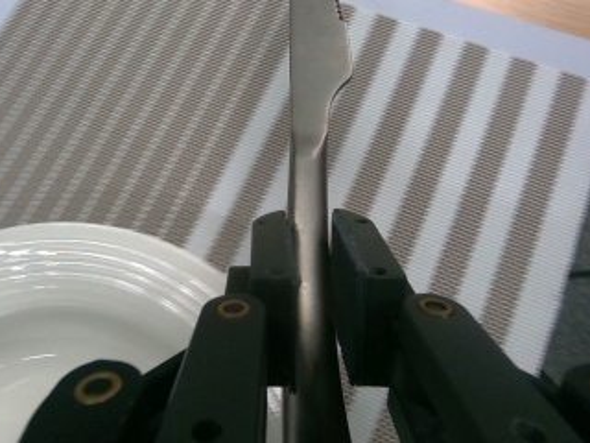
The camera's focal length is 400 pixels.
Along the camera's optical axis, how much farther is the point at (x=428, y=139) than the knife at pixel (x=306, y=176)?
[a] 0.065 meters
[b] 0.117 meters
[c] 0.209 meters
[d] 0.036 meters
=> [a] 0.065 meters
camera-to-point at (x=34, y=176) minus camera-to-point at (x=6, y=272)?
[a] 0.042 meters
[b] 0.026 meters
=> [a] 0.042 meters
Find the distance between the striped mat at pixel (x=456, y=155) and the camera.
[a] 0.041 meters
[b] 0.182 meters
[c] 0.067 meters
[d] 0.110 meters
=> [b] 0.182 meters
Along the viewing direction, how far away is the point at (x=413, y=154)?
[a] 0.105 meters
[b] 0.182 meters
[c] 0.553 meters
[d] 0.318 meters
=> [b] 0.182 meters
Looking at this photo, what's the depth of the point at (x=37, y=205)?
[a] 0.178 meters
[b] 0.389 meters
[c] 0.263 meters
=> [a] 0.178 meters
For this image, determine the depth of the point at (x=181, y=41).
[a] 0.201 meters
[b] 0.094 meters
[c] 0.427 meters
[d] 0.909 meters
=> [a] 0.201 meters
